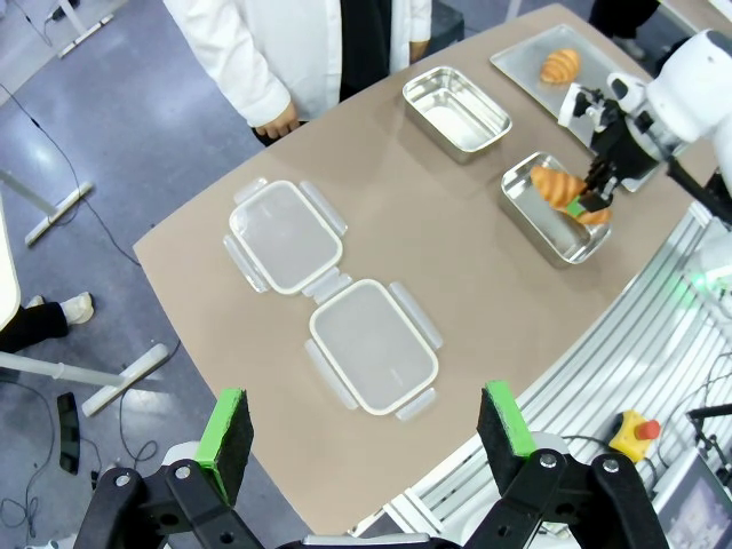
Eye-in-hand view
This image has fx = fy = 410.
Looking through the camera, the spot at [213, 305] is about 632 mm away.
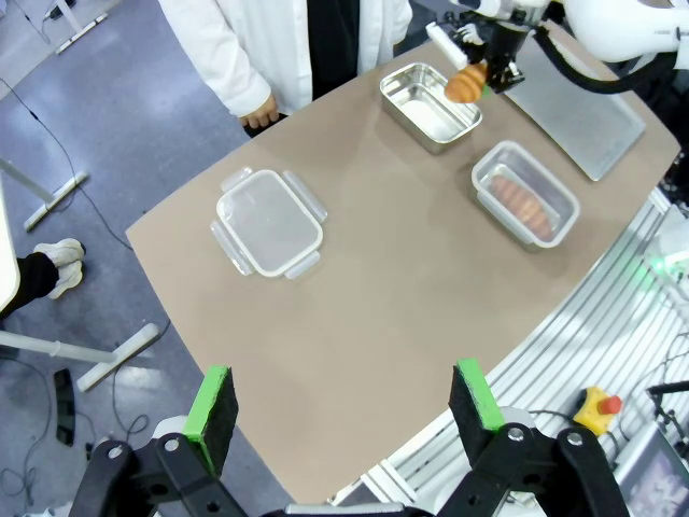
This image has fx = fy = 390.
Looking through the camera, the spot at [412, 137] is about 711 mm away.
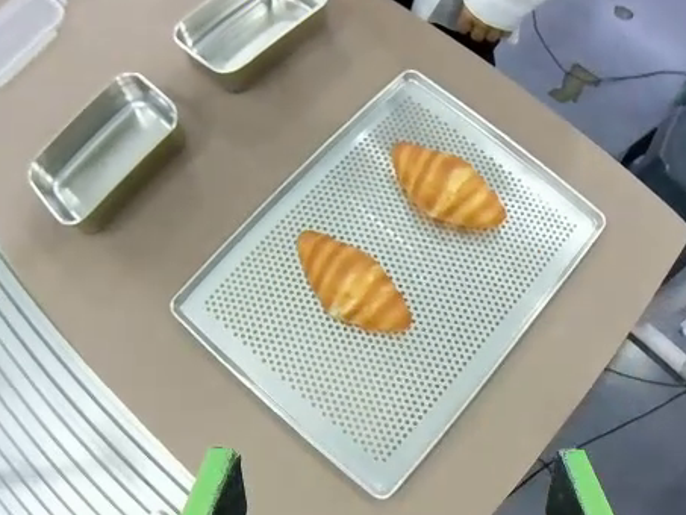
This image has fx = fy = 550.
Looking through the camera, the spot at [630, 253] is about 584 mm away.
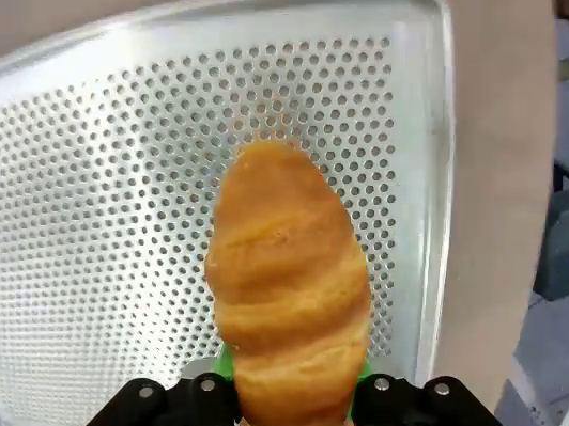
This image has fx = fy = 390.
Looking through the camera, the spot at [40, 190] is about 198 mm away.
